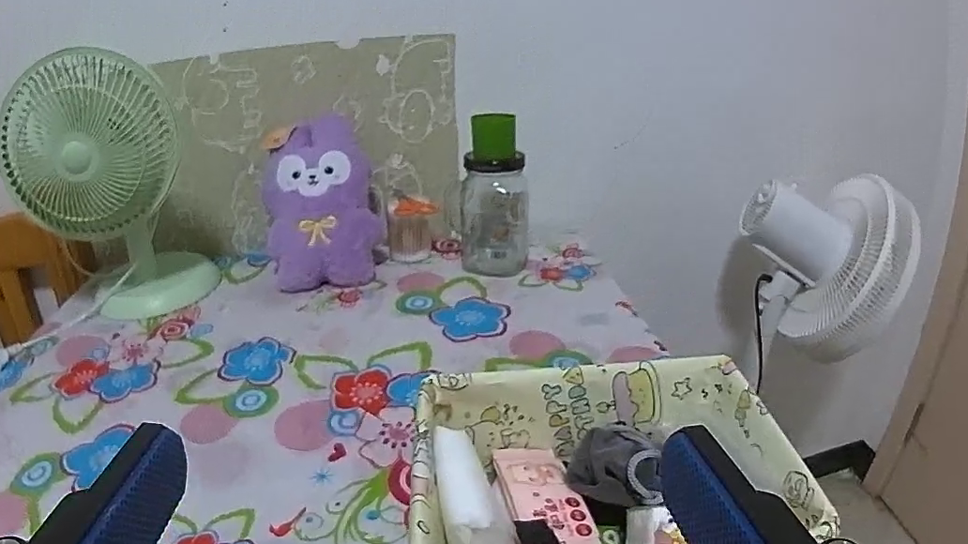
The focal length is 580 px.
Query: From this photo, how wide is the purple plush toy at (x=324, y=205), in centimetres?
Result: ~13 centimetres
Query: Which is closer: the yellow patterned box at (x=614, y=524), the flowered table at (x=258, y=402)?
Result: the yellow patterned box
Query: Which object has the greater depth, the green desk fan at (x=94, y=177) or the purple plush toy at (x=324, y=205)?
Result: the purple plush toy
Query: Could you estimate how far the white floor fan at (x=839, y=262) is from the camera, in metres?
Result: ~0.65 metres
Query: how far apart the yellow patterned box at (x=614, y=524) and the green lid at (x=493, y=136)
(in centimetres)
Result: ~45 centimetres
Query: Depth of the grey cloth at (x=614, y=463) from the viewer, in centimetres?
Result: ~28 centimetres
